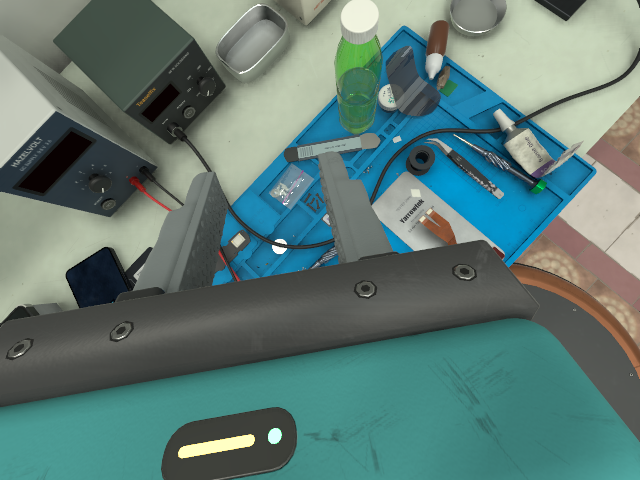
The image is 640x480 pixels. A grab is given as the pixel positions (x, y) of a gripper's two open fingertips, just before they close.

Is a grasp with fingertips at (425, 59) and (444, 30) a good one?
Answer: No

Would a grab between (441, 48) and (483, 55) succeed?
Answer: No

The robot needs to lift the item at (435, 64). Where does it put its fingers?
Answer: [[421, 30], [444, 80]]

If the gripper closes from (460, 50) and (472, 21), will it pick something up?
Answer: Yes

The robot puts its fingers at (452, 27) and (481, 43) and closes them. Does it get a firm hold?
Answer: No

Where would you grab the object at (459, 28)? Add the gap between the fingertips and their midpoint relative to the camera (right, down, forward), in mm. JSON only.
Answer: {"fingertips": [[459, 44], [469, 25]], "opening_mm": 30, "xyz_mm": [191, -272, 398]}

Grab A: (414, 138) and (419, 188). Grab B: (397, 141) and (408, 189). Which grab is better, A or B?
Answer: A

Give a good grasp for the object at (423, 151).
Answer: [[400, 153], [437, 172]]

